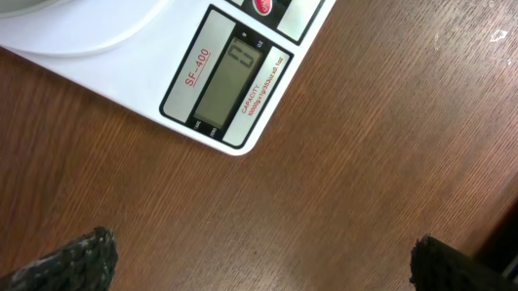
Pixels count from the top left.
Q: How much space is there between your fingertips and the display at pixel (237, 65)?
A: About 0.120 meters
